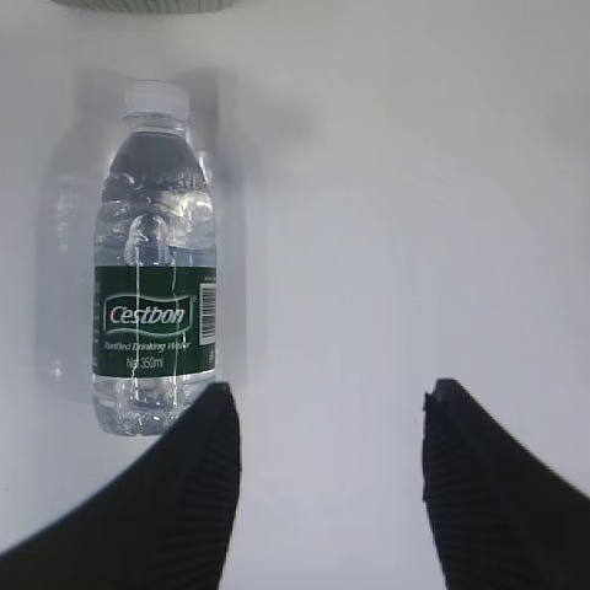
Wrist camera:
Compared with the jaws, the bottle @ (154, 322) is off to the left.
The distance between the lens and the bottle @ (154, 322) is 291 millimetres.
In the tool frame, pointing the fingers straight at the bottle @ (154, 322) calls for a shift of 82 millimetres left and 69 millimetres down.
